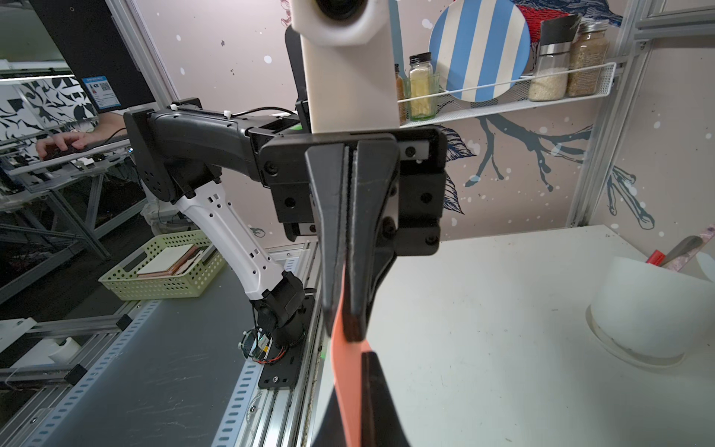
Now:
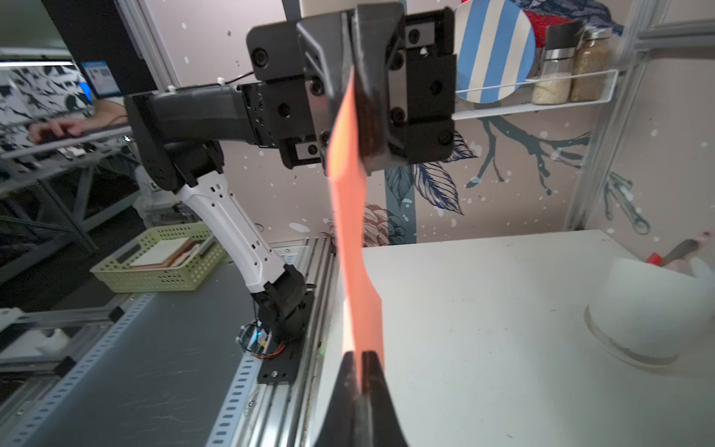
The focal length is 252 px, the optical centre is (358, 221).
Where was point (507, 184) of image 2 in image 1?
[507, 181]
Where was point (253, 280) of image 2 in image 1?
[252, 288]
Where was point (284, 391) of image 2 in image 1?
[285, 396]
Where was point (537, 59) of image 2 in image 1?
[533, 54]
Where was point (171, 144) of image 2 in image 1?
[168, 159]
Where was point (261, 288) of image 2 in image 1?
[260, 296]
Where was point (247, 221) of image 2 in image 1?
[243, 230]
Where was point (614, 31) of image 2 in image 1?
[612, 22]
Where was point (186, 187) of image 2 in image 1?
[183, 198]
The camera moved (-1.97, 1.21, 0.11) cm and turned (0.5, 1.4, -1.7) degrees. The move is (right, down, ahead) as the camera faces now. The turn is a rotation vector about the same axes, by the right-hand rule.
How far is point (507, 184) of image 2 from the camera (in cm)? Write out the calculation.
Match in image 1: (507, 181)
Lens distortion: small
Corrected for the turn = (507, 181) rotated by (-0.5, -1.4, 1.7) degrees = (500, 188)
Parallax in x = 500 − 507 = -7 px, too small to triangulate
Depth ≈ 70.1 cm
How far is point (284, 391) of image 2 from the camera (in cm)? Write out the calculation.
Match in image 1: (285, 396)
Lens distortion: small, but non-square pixels can throw off triangulation
Depth ≈ 43.3 cm
